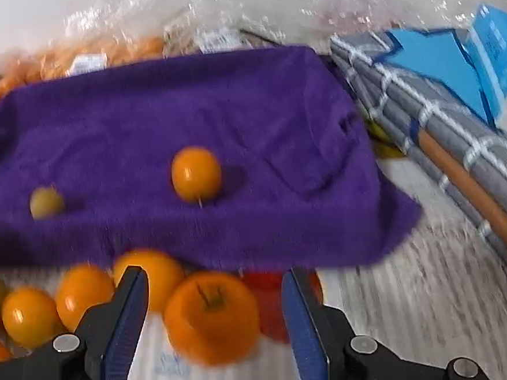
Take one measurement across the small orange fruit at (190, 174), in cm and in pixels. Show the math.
Real size ≈ 3.1 cm
Edges: (171, 174), (222, 174)
Size in the image = 222 - 171 = 51 px
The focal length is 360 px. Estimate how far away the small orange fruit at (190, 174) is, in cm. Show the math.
Depth = focal length * real size / size in the image = 360 * 3.1 / 51 = 21.9 cm
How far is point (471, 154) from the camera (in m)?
0.166
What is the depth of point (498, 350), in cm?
12.3
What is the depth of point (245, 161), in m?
0.246
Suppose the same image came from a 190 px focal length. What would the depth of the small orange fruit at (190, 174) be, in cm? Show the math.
Depth = focal length * real size / size in the image = 190 * 3.1 / 51 = 11.5 cm
